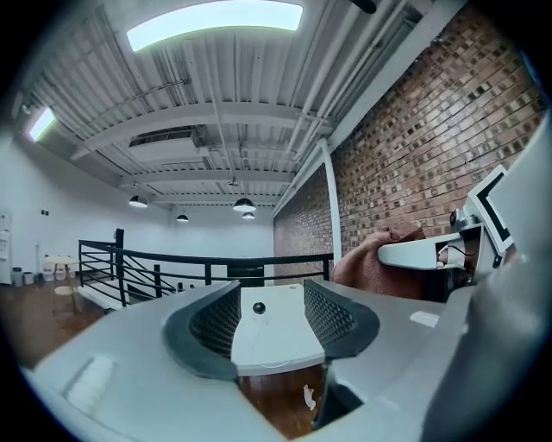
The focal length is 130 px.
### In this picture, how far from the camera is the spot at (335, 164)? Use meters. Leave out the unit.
1.59

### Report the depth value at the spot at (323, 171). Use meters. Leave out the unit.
1.91

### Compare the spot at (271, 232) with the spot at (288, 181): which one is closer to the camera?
spot at (288, 181)

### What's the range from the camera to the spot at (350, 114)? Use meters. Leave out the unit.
1.17

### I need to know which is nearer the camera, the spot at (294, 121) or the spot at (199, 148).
spot at (294, 121)

